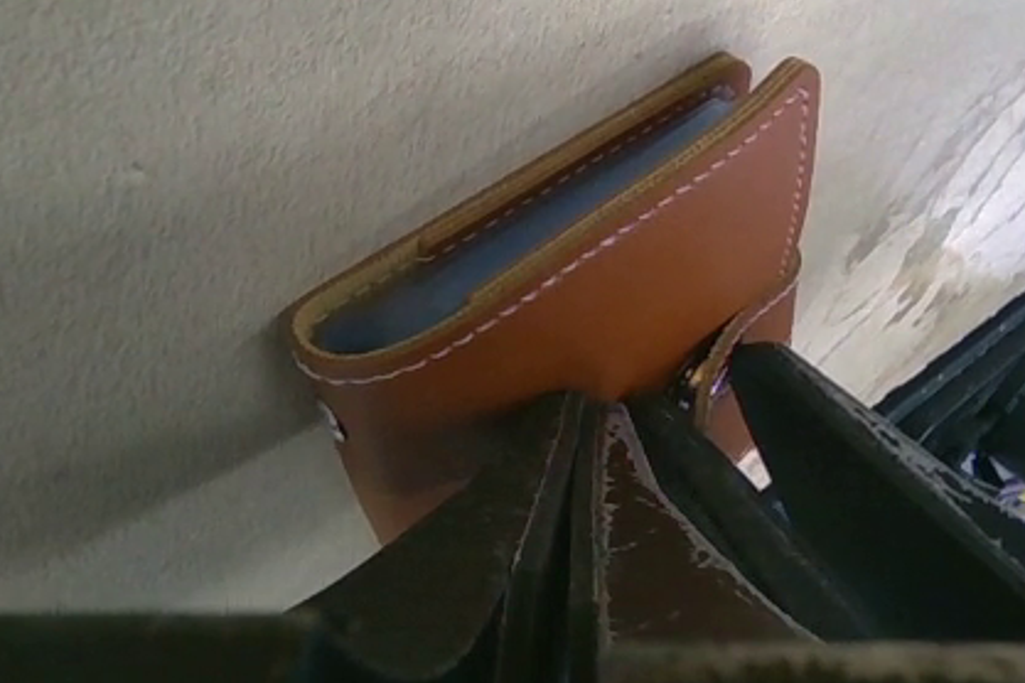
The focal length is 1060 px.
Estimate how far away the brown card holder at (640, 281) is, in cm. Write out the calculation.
True size ≈ 7.4 cm
Edges: (350, 477), (806, 210)
Size in the image = √((806 - 350)² + (477 - 210)²) = 528 px
Distance = focal length · true size / size in the image = 1060 · 7.4 / 528 = 14.9 cm
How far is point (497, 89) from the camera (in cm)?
12.3
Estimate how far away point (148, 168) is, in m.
0.095
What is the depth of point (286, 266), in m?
0.116
